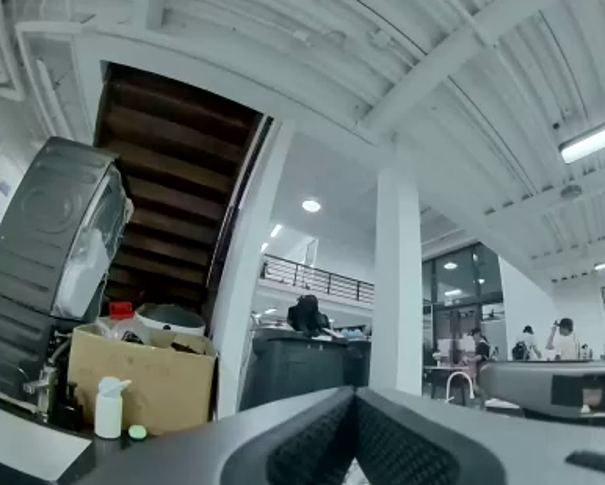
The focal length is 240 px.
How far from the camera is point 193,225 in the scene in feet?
7.284

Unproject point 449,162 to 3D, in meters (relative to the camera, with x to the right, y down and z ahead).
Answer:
(1.308, -0.785, 1.890)

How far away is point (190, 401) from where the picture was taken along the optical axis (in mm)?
713

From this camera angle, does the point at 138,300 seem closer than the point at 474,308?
Yes

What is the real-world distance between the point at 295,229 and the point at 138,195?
5.785 m

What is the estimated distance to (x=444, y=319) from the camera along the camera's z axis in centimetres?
581.7

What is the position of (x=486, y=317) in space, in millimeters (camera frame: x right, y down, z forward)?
(4860, 1930, 4865)

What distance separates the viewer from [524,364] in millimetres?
91

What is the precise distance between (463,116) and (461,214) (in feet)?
3.384

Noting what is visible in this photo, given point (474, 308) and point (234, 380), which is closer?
point (234, 380)

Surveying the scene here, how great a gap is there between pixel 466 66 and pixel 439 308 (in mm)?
6382

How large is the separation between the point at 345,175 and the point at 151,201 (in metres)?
4.717

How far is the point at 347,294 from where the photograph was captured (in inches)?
293.49

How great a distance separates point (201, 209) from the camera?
2078mm

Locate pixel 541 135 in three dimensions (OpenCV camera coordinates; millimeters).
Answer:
(1881, -985, 1287)

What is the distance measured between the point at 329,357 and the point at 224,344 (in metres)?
0.616

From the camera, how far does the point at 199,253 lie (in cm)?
236.6

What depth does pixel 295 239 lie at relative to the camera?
7844 millimetres

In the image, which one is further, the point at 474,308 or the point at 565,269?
the point at 474,308

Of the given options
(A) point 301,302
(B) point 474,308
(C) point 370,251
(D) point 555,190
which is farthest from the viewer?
(C) point 370,251

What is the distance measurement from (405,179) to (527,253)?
325.6cm

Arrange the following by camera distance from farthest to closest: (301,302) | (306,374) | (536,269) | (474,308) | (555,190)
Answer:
(474,308), (536,269), (555,190), (301,302), (306,374)

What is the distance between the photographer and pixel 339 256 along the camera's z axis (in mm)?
7852
